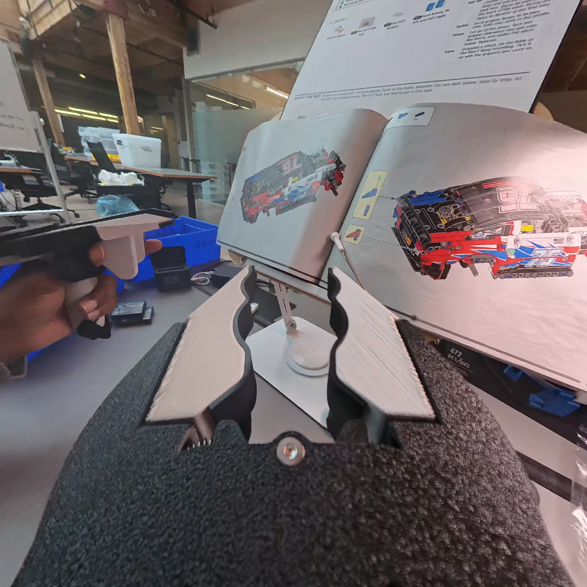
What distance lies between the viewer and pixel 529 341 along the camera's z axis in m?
0.20

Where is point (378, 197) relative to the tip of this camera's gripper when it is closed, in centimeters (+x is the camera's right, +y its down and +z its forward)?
(8.3, -8.0, 9.0)

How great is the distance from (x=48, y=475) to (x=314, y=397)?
28.7cm

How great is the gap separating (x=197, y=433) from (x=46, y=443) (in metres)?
0.34

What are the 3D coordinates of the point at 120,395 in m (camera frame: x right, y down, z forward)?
(-0.047, 0.028, 0.067)

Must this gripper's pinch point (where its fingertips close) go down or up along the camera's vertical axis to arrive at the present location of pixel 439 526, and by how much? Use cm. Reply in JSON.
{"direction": "down", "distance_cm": 5.4}

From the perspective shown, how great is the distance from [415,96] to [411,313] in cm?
22.8

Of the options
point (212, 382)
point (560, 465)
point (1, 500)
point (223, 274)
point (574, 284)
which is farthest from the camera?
point (223, 274)

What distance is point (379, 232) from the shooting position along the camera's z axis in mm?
239

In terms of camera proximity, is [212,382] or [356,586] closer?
[356,586]

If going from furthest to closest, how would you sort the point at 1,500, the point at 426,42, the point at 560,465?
1. the point at 560,465
2. the point at 426,42
3. the point at 1,500

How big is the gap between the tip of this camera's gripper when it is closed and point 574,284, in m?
0.23

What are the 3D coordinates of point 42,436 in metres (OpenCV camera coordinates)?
(-0.274, 0.156, 0.269)

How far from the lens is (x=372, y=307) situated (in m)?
0.10

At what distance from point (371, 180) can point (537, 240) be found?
0.15m

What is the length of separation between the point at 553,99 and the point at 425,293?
13.065ft

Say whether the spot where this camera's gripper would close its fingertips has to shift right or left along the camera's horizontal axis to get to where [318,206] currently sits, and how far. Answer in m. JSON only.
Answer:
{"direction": "right", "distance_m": 0.027}

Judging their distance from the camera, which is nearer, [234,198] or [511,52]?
[511,52]

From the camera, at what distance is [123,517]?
0.04m

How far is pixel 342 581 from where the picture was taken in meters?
0.04

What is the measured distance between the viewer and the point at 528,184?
200 mm

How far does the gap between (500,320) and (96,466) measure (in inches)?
10.42

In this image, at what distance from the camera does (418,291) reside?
0.722 ft

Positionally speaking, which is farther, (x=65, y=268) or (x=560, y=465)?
(x=560, y=465)

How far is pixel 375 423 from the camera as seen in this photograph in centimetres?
6.4

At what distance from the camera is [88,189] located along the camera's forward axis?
4636mm

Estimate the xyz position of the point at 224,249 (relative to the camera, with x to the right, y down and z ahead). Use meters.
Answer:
(-0.302, -0.191, 1.082)
